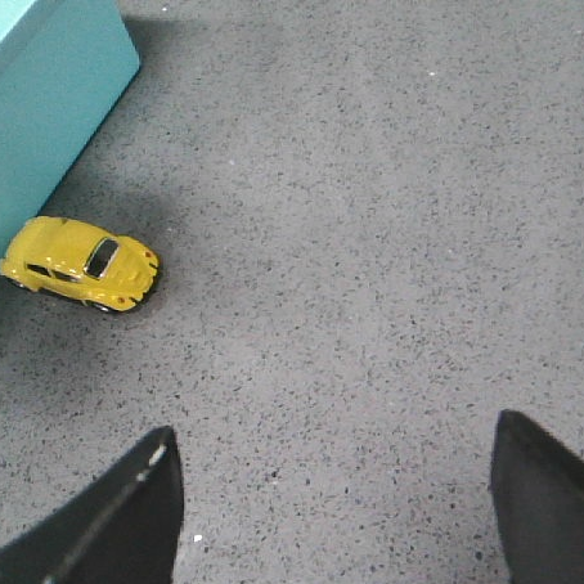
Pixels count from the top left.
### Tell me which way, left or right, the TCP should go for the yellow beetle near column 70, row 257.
left

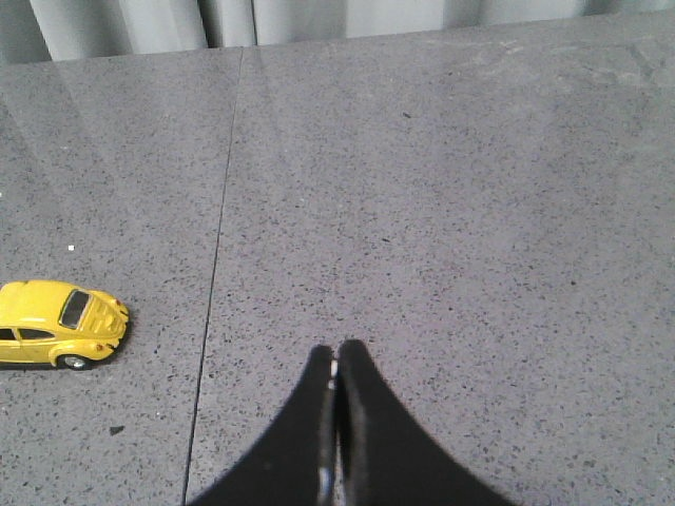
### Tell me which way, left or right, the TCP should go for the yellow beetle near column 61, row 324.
left

